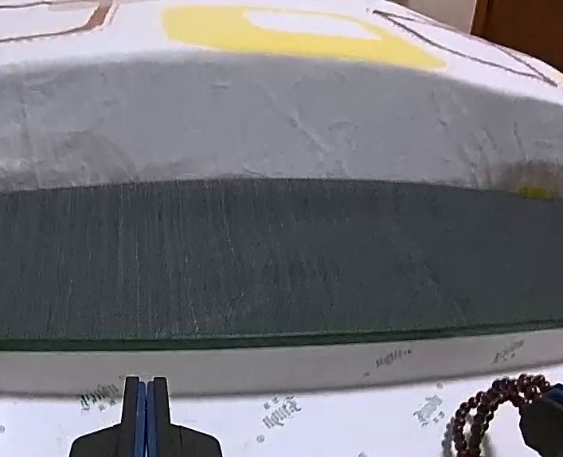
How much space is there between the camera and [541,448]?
14.4 centimetres

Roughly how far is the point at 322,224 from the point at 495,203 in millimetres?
189

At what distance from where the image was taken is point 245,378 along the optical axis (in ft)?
0.641

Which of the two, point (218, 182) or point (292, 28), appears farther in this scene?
point (292, 28)

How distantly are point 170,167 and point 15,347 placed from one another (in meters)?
0.226

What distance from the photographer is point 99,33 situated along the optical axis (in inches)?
15.73

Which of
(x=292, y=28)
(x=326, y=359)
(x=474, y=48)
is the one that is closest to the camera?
(x=326, y=359)

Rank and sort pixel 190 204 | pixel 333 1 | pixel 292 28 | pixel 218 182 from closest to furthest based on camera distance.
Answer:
pixel 190 204 < pixel 218 182 < pixel 292 28 < pixel 333 1

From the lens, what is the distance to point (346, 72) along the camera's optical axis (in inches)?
15.16

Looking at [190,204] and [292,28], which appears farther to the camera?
[292,28]

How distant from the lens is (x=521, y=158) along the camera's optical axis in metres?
0.456

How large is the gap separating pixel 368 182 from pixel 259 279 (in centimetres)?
15.5

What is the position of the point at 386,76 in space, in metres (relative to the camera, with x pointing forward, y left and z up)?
(0.393, -0.093, 0.125)

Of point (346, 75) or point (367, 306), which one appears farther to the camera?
point (346, 75)

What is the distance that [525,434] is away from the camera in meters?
0.152

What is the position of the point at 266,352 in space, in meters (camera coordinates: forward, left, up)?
(0.190, 0.005, -0.048)

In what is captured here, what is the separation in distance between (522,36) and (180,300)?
7.698ft

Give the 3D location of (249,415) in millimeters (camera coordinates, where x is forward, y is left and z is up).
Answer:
(193, 11, -77)

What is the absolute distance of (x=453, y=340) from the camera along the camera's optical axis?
21.4cm

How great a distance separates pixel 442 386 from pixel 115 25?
41.2 cm

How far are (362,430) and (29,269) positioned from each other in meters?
0.208

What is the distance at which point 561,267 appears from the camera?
0.356m

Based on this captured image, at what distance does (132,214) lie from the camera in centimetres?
32.0
